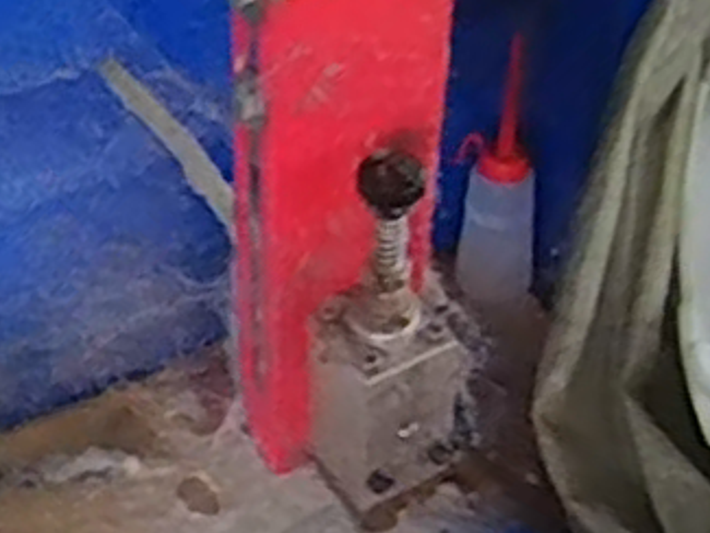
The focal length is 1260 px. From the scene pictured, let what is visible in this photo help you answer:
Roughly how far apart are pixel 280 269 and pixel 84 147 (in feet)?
1.080

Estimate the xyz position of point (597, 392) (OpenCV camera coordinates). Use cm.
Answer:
(12.8, 6.6, 66.5)

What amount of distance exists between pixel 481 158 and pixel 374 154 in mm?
454

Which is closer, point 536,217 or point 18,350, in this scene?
point 18,350

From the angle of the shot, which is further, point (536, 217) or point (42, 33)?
point (536, 217)

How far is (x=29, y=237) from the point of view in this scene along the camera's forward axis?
694 millimetres

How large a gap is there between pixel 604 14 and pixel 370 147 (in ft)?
1.304

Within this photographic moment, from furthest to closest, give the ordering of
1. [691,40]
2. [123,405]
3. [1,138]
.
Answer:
[123,405] → [691,40] → [1,138]

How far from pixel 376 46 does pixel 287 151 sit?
0.125ft

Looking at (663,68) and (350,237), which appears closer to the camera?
(350,237)

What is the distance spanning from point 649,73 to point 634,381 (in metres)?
0.168

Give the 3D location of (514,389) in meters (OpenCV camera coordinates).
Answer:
(0.102, 0.079, 0.802)

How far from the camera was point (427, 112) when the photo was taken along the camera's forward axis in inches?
14.50

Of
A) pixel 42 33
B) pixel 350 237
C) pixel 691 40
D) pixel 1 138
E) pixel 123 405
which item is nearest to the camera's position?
pixel 350 237

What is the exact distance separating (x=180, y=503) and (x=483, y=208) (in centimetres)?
27.2

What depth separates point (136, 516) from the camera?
72.0cm

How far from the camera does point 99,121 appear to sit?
2.191 feet

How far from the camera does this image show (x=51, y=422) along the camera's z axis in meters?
0.753

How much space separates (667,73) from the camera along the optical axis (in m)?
0.701

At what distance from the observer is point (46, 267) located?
712mm

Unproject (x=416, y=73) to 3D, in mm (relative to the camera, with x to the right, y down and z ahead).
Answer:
(17, -55, 357)

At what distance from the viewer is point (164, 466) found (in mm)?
743

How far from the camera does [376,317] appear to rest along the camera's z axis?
0.377 metres
